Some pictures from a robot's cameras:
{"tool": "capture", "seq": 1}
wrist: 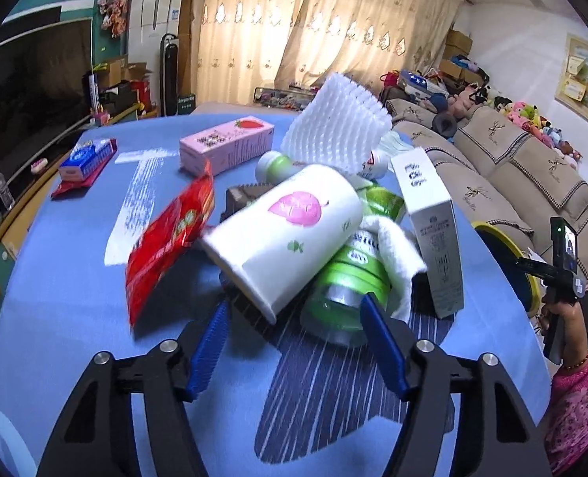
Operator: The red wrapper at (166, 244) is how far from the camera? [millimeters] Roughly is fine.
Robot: 125 millimeters
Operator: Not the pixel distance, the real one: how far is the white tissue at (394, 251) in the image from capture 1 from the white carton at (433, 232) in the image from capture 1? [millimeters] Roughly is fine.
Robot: 35 millimeters
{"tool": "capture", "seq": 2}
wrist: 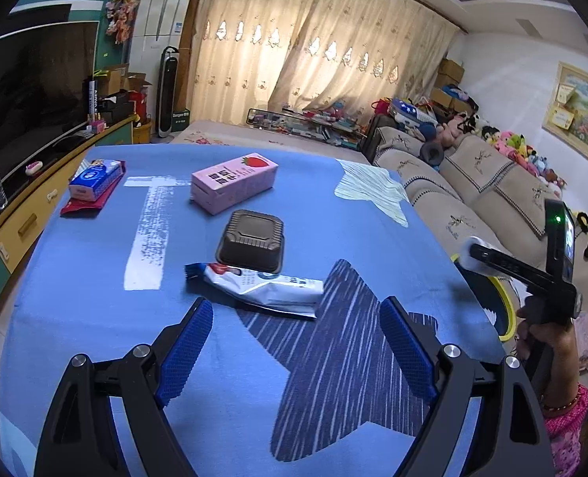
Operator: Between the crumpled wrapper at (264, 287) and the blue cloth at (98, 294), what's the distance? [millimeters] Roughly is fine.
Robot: 159 millimeters
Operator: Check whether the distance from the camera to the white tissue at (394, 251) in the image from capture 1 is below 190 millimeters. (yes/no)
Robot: yes
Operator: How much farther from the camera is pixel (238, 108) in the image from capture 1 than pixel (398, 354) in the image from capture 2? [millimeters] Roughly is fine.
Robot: 2033 millimeters
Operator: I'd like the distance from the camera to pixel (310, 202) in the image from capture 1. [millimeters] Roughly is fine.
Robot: 124 millimeters
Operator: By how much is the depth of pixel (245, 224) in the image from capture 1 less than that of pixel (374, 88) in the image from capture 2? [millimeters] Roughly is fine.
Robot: 2202 millimeters
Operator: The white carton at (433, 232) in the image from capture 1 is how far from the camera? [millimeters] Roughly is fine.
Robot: 138 millimeters
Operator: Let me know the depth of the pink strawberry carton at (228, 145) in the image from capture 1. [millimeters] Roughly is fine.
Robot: 255 millimeters
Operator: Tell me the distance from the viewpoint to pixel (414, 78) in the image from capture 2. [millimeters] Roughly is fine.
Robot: 2141 millimeters
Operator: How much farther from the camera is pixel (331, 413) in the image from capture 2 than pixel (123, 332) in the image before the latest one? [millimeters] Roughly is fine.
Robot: 21 millimeters
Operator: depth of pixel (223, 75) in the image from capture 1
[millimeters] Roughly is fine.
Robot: 2143 millimeters
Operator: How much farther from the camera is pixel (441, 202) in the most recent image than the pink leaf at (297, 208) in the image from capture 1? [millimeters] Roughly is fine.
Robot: 1139 millimeters
